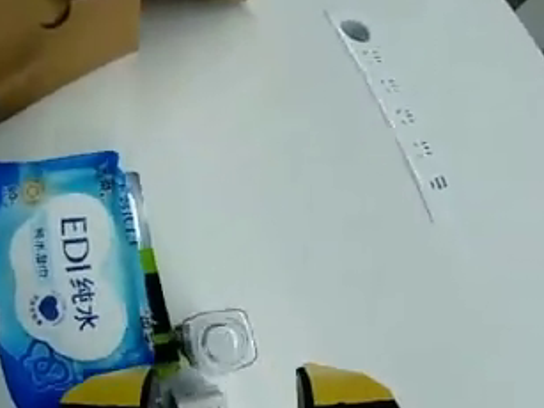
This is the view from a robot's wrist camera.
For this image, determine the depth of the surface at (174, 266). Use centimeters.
About 27.3cm.
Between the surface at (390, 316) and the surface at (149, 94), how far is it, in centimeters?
About 29.4cm.
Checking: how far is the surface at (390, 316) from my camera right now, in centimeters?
About 31.4cm.
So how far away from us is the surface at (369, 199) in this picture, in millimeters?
About 346mm.
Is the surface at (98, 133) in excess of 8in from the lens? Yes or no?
Yes.
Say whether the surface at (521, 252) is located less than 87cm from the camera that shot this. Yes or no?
Yes.
